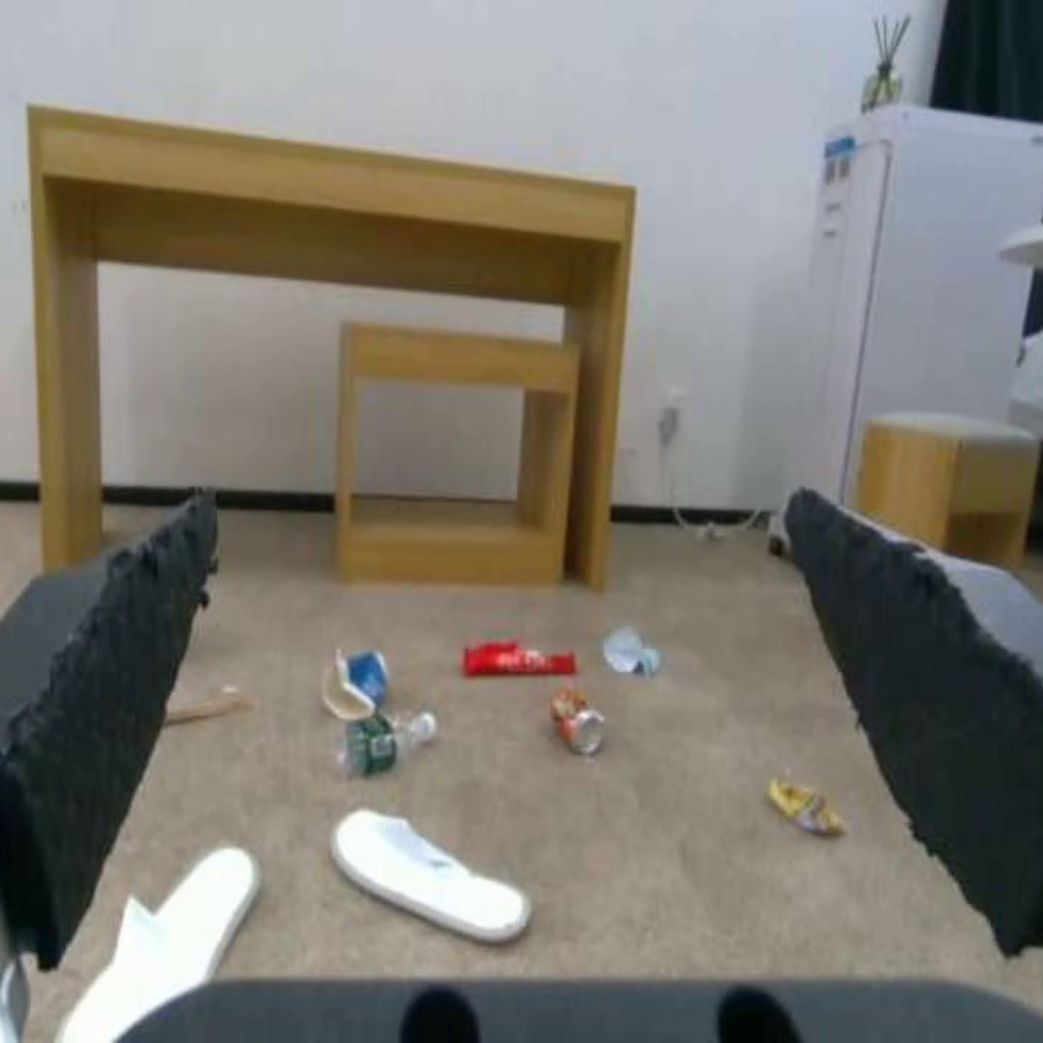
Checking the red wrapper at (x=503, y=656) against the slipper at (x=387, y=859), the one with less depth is the slipper.
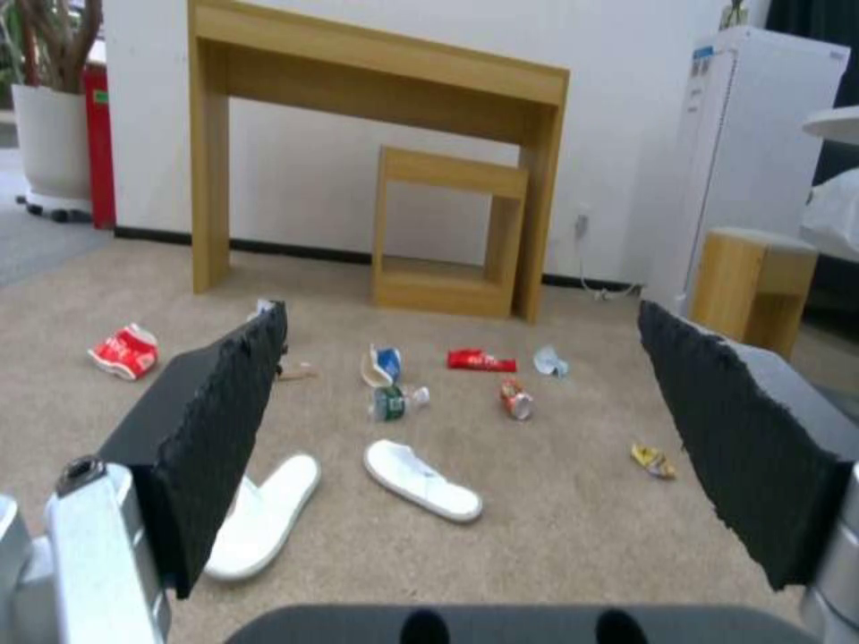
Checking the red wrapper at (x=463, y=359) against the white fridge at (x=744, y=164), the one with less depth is the red wrapper.
